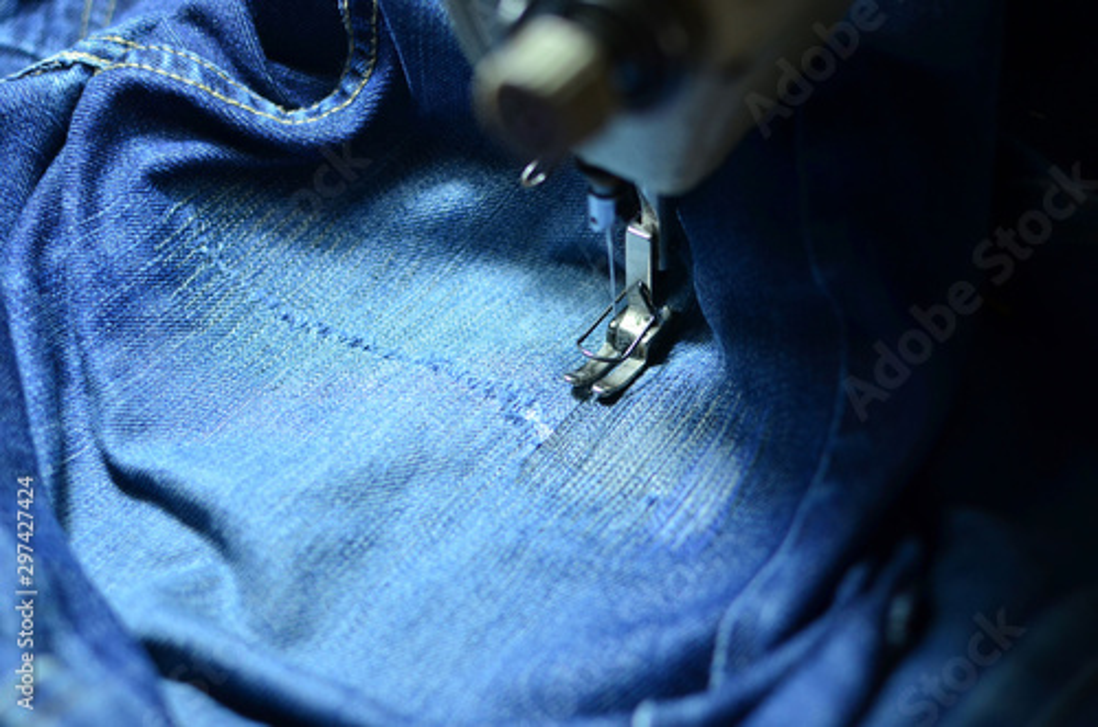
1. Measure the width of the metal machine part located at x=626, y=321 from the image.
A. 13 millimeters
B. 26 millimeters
A.
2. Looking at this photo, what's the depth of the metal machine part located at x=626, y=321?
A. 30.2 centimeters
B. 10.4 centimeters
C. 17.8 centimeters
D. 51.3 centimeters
A.
